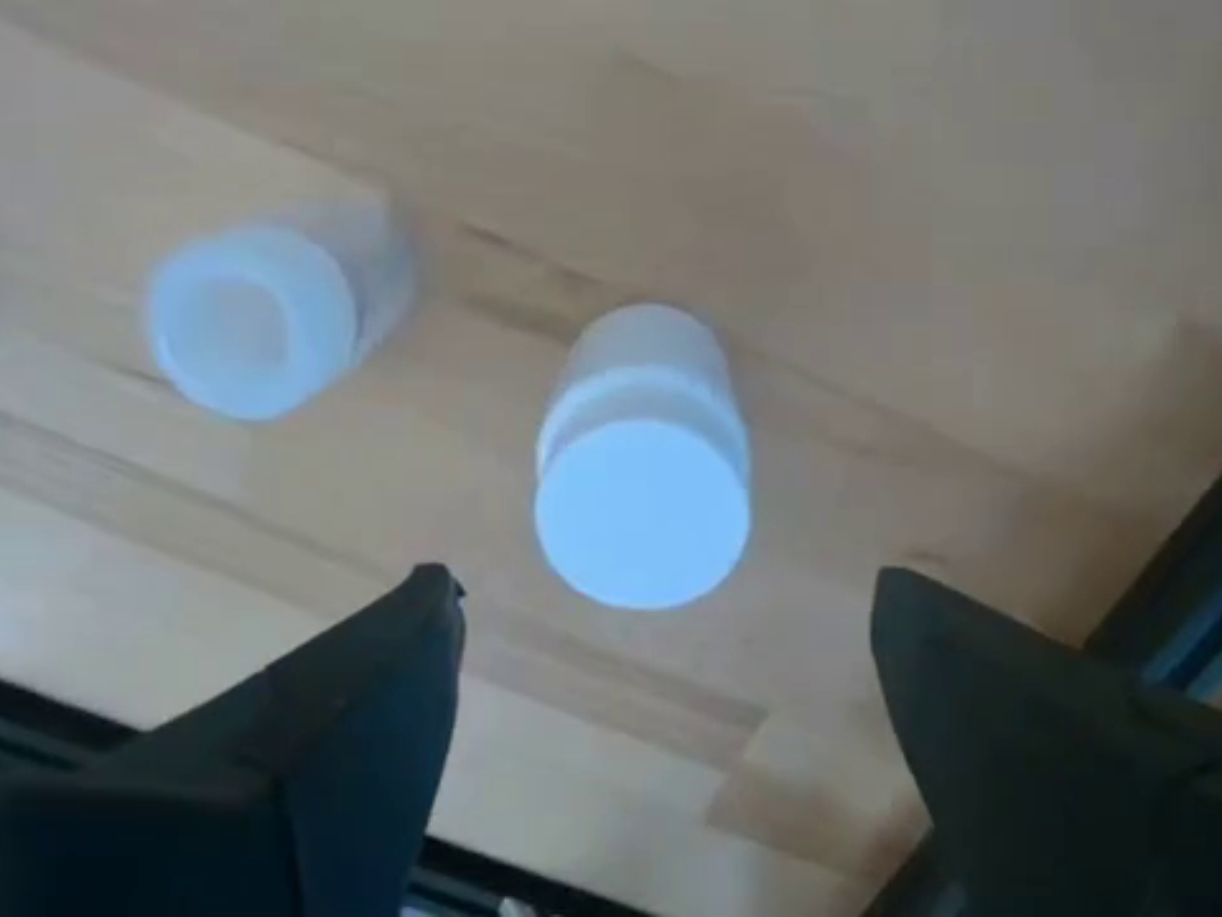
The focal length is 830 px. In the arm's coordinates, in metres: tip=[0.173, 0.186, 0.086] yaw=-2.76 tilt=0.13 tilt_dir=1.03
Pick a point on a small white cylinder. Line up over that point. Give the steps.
Small white cylinder: at (642, 505)
Going straight down, the gripper lands at: (687, 522)
Offset right in the picture: about -0.006 m
Offset up in the picture: about 0.003 m
Picture right, in the arm's axes = (cos(yaw), sin(yaw)) = (cos(-2.76), sin(-2.76)) = (-0.928, -0.372)
Picture up, in the arm's axes = (-sin(yaw), cos(yaw)) = (0.372, -0.928)
Move = offset right * picture right + offset up * picture up = -0.006 * (-0.928, -0.372) + 0.003 * (0.372, -0.928) = (0.007, -0.001) m
Goal = tip + move = (0.173, 0.186) + (0.007, -0.001) = (0.180, 0.185) m
Distance to move = sqrt(0.007^2 + (-0.001)^2) = 0.007 m
Lined up to begin with (within 0.02 m)? 0.007 < 0.02, so yes
